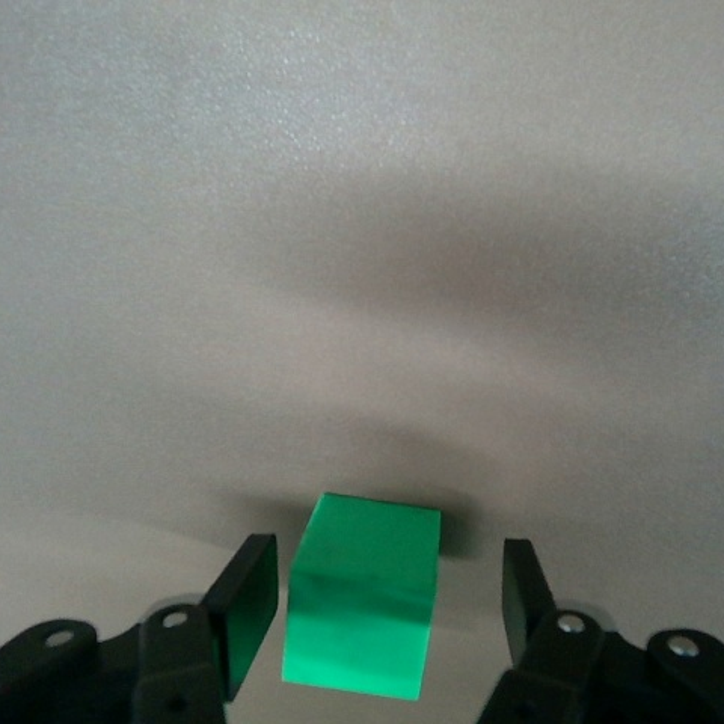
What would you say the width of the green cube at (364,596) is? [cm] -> 3.2 cm
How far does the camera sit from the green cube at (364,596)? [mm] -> 126 mm
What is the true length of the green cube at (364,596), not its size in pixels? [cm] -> 4.5 cm
